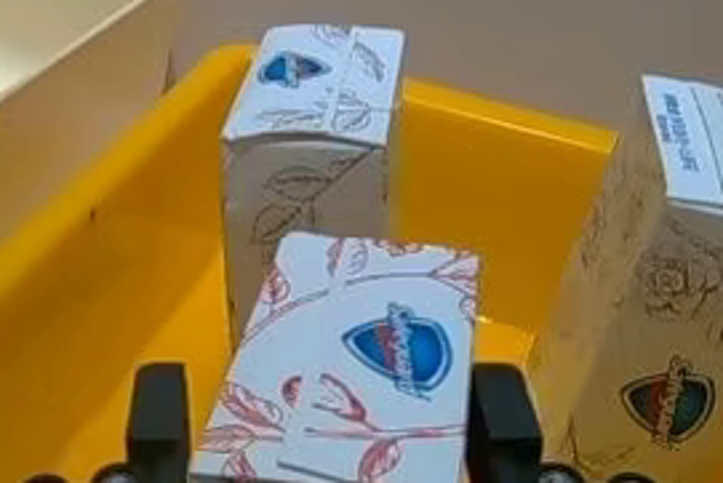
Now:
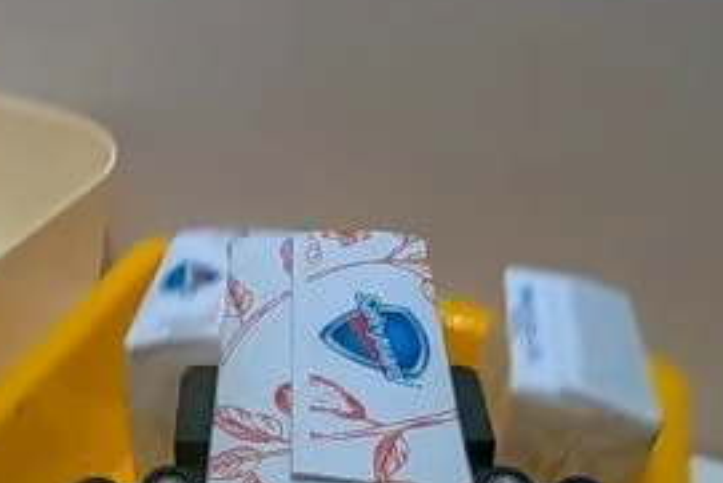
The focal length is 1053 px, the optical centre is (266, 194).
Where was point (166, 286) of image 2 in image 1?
[265, 78]
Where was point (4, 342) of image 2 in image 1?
[63, 153]
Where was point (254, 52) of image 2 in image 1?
out of view
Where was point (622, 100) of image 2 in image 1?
out of view
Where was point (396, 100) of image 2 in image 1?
out of view
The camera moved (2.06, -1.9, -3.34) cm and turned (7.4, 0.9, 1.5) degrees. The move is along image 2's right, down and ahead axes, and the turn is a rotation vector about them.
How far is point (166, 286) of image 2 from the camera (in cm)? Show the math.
Match in image 1: (265, 78)
Lens distortion: small
Without the rotation = (265, 78) rotated by (-7.4, -0.9, -1.5) degrees = (247, 215)
Disparity in x = 247 - 166 = 81 px
Pixels from centre = 247 - 266 = -19 px
Depth = (focal length * move right - pixels from centre * move ahead) / disparity = (1053 * 2.06 - (-19) * (-3.34)) / 81 = (2169.18 - 63.46) / 81 = 2105.72 / 81 = 26.0 cm
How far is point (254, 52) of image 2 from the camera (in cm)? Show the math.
Match in image 1: out of view, so can't triangulate
Estimated depth ≈ 40.2 cm
